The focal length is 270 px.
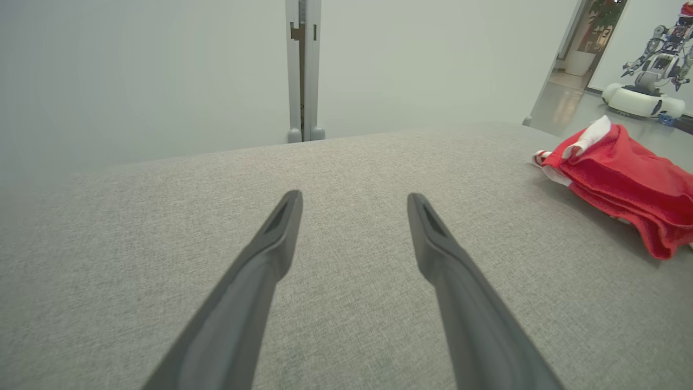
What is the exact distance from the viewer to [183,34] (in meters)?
0.533

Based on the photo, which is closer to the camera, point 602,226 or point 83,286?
point 83,286

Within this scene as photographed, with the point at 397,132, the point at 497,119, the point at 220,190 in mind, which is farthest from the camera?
the point at 497,119

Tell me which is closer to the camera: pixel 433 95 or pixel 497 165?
pixel 497 165

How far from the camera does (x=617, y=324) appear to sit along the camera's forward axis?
17.9cm

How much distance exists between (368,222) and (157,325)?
16.2 cm

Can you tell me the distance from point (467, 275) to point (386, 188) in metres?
0.214

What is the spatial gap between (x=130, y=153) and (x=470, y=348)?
30.25 inches

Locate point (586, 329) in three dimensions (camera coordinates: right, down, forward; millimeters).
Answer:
(163, 98, 173)

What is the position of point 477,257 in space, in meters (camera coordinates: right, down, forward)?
(0.105, 0.057, 0.212)

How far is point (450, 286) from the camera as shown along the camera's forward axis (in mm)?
68

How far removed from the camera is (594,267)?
220 mm

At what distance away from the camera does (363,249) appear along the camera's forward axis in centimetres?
20.6

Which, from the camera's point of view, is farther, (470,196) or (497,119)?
(497,119)

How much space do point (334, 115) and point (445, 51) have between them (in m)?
0.409

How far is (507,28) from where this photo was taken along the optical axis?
2.853ft

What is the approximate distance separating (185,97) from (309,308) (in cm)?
61.8

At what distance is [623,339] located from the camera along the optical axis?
0.557 feet

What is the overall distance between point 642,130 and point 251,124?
10.112 feet

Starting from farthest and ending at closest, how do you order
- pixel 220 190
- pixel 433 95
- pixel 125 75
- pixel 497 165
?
pixel 433 95, pixel 125 75, pixel 497 165, pixel 220 190

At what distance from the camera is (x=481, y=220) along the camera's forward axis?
25.0 cm

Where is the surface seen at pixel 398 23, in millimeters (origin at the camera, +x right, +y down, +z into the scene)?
(139, -448, 720)

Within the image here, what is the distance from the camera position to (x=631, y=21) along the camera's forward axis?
2.529 m
